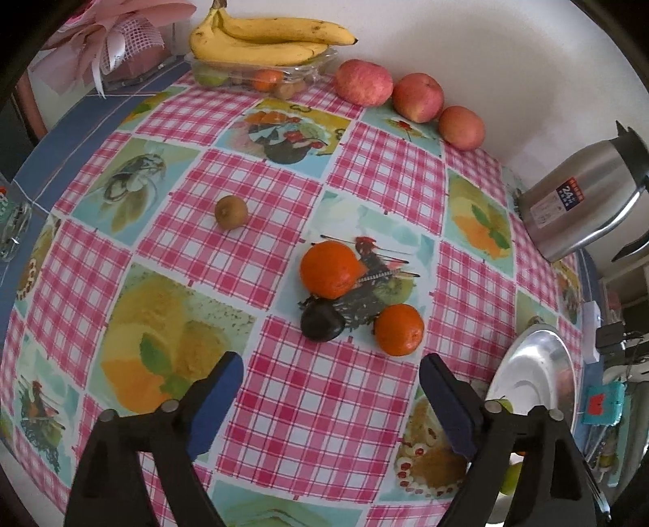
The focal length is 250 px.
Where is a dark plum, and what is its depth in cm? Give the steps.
Position in the image: (323, 322)
Endpoints: (308, 305), (333, 339)
Apparent size = sqrt((333 - 308)^2 + (339 - 305)^2) = 42 px
Actual size: about 2.7 cm
Depth = focal length * actual size / apparent size = 250 * 2.7 / 42 = 16.1 cm
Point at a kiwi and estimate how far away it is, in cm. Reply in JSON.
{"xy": [231, 212], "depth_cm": 16.1}
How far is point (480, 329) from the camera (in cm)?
20.5
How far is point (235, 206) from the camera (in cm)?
16.2
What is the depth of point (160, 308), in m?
0.149
